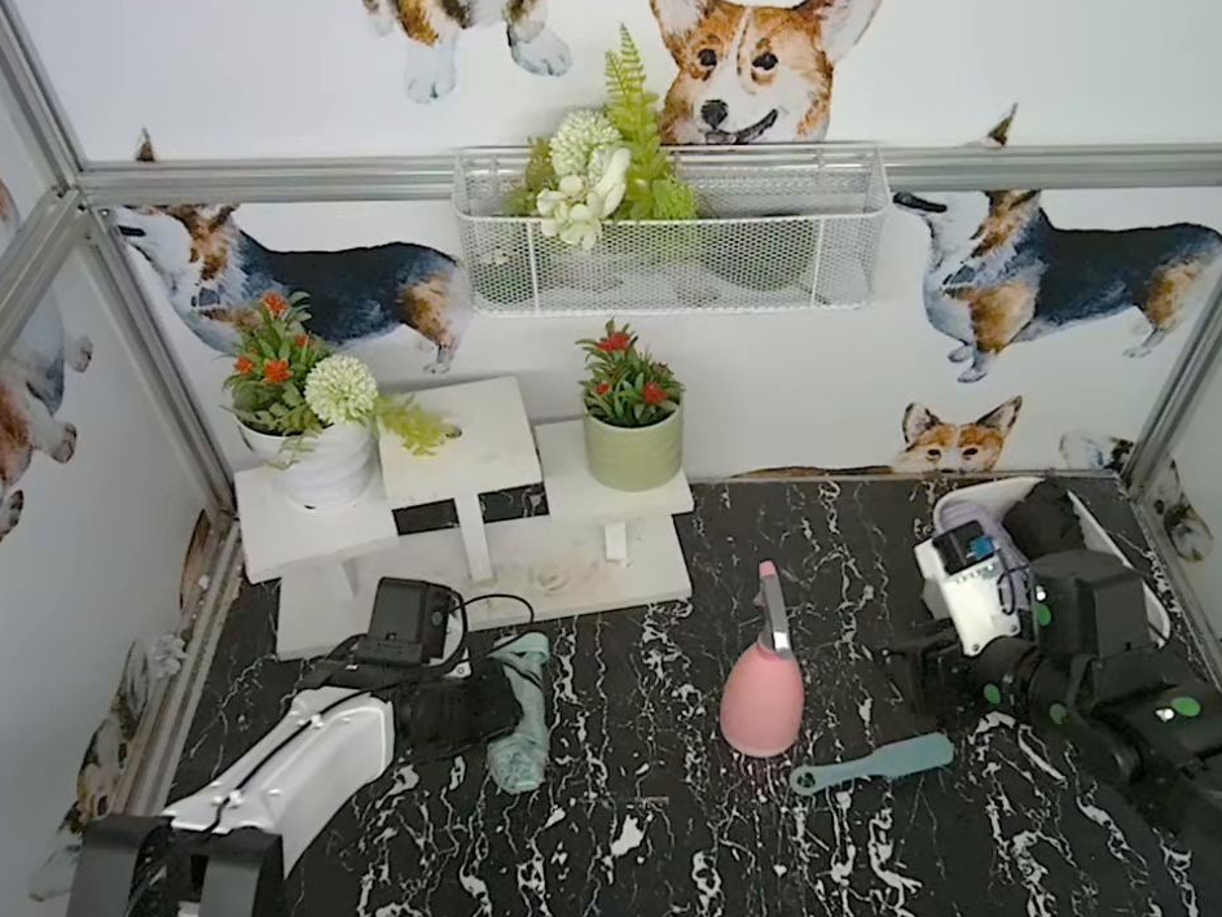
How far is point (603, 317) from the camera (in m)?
0.94
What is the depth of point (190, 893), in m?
0.49
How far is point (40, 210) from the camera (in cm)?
91.0
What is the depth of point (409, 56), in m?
0.88
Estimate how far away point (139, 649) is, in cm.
107.4
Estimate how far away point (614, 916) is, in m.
0.89
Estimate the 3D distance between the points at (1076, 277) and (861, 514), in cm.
35.9
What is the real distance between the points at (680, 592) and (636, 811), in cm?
27.7
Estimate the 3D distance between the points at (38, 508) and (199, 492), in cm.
35.8
